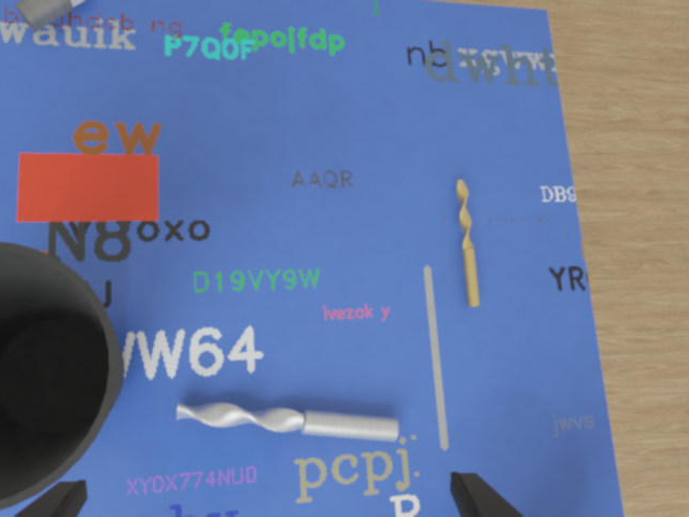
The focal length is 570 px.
Operator: I want to touch the plug @ (44, 11). How should I move, in my own frame?
a) left by 13.1 cm, up by 16.3 cm and forward by 19.5 cm b) right by 13.1 cm, down by 16.3 cm and forward by 19.5 cm c) right by 13.1 cm, up by 16.3 cm and forward by 19.5 cm d) left by 13.1 cm, down by 16.3 cm and forward by 19.5 cm
Robot: a) left by 13.1 cm, up by 16.3 cm and forward by 19.5 cm
Operator: the depth at the drill bit @ (296, 421)?
a) 55.2 cm b) 29.7 cm
Robot: b) 29.7 cm
Operator: What lateral and vertical jog brings the TCP onto the line toward the drill bit @ (467, 248)?
a) right by 10.8 cm and down by 3.0 cm b) right by 10.8 cm and up by 3.0 cm c) left by 10.8 cm and up by 3.0 cm d) left by 10.8 cm and down by 3.0 cm
Robot: b) right by 10.8 cm and up by 3.0 cm
Operator: Check the distance from my fingertips to the surface at (331, 239).
a) 18.4 cm b) 9.3 cm
Robot: a) 18.4 cm
